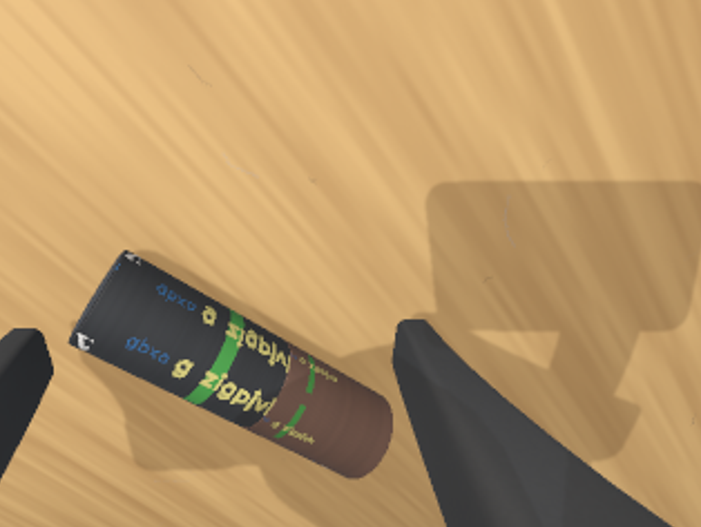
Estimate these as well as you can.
Question: Find the real distance, not the image one, between pixel (197, 458) and the battery @ (233, 367). In cm, please. Tell me briefly.
Answer: Estimated: 5.7 cm.

Question: Work out how far pixel (5, 327) is from pixel (101, 523). In cm, please. Tell me briefly.
Answer: roughly 8.0 cm

Question: Compute the depth of the battery @ (233, 367) in camera coordinates. In cm, please. Tell me briefly.
Answer: 8.9 cm or so.

Question: What's the distance from my viewpoint to pixel (34, 425), in cm? Tell me briefly.
Answer: About 11.3 cm from the camera.

